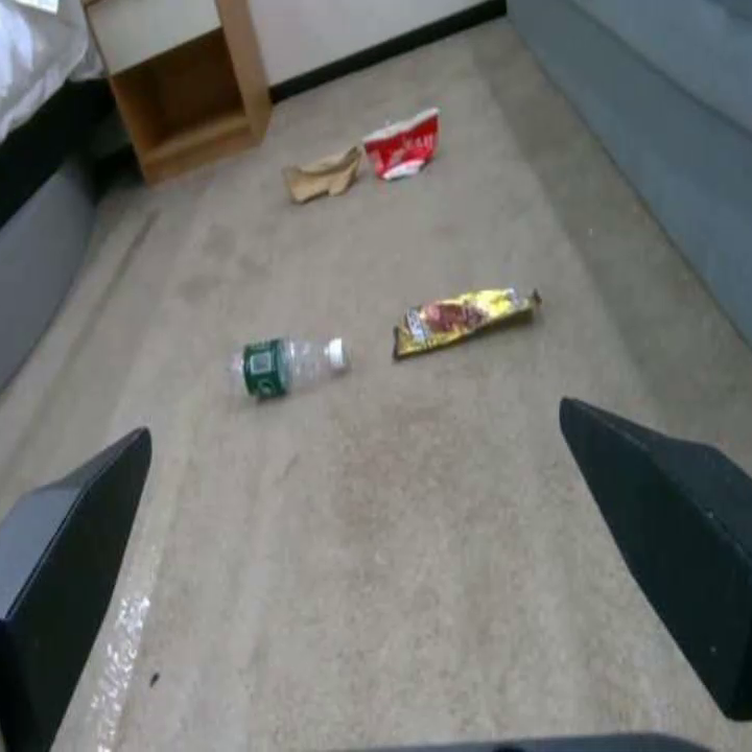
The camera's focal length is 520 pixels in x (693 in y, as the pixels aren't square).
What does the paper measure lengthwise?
17.1 cm
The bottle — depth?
76.4 cm
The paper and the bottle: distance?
55.2 cm
